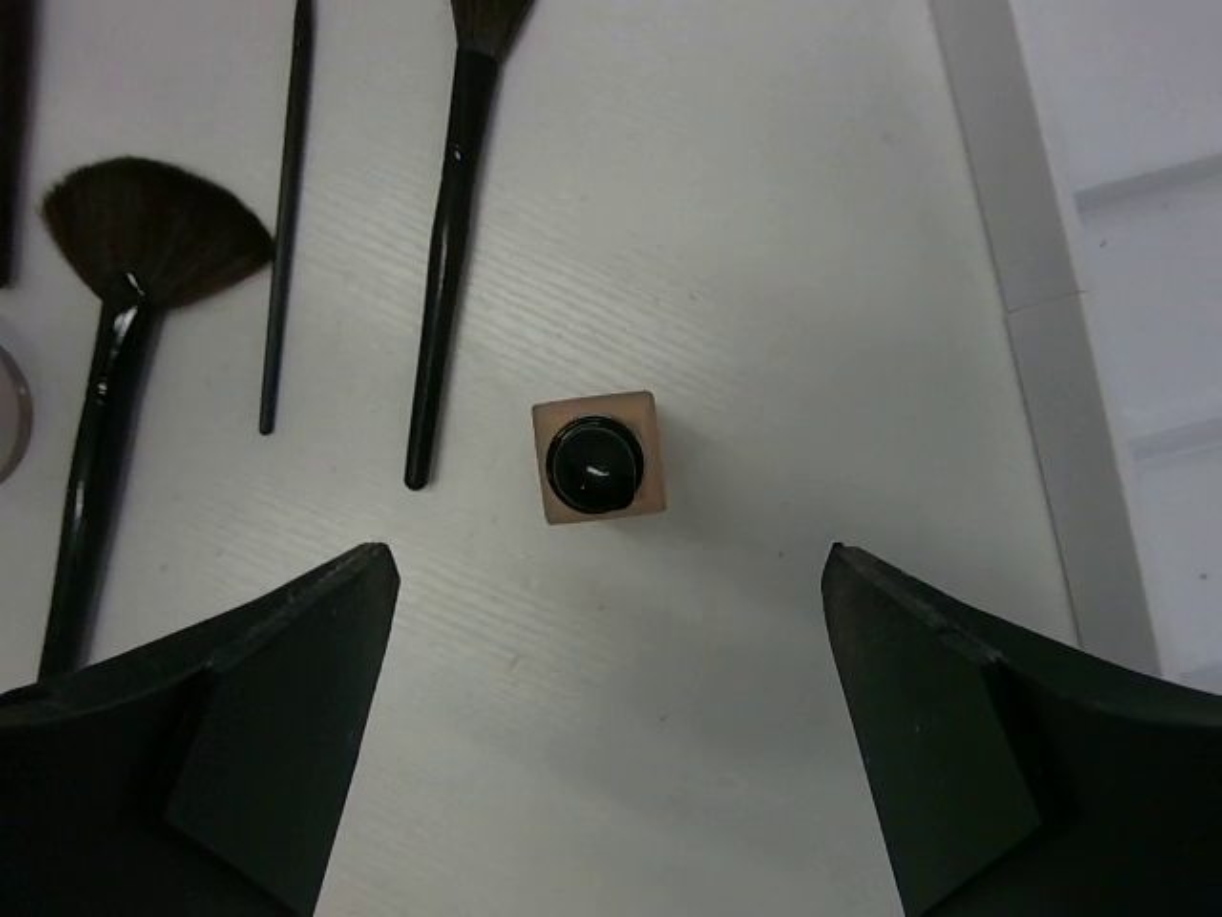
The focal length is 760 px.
Prompt: How much jaw opening does the black cap seen at column 596, row 457 require?
[A] 0.2 inches
[B] 0.4 inches
[C] 0.8 inches
Response: [C]

